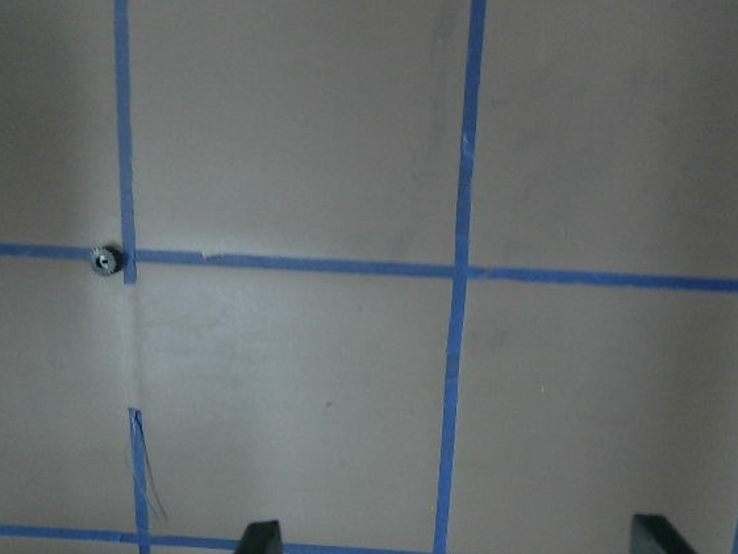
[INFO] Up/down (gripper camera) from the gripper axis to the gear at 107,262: Up.
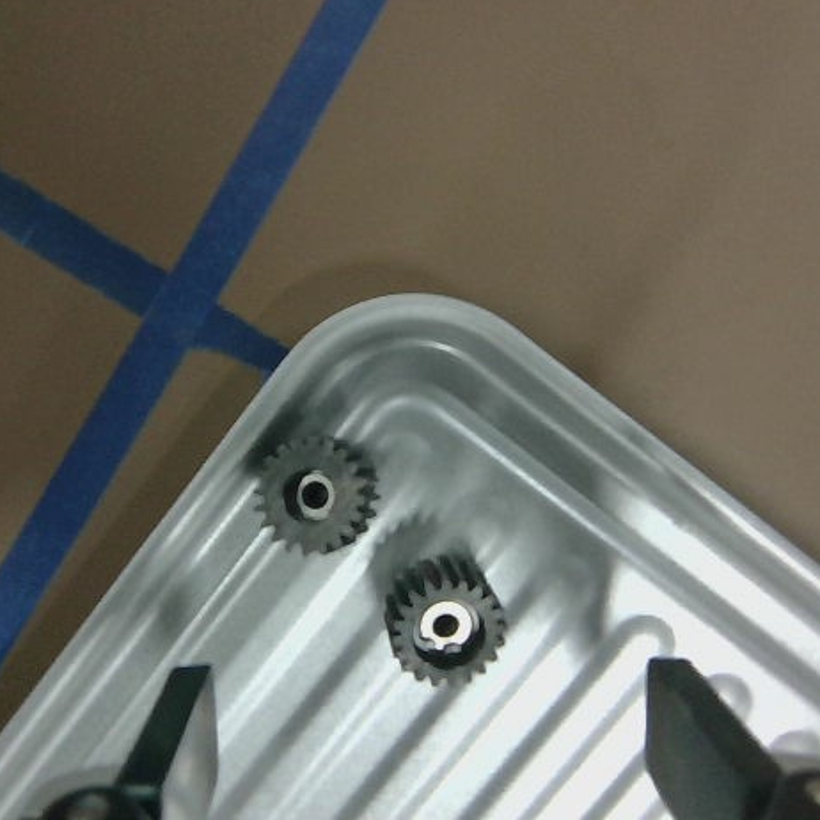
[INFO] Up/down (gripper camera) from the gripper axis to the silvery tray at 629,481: Up.
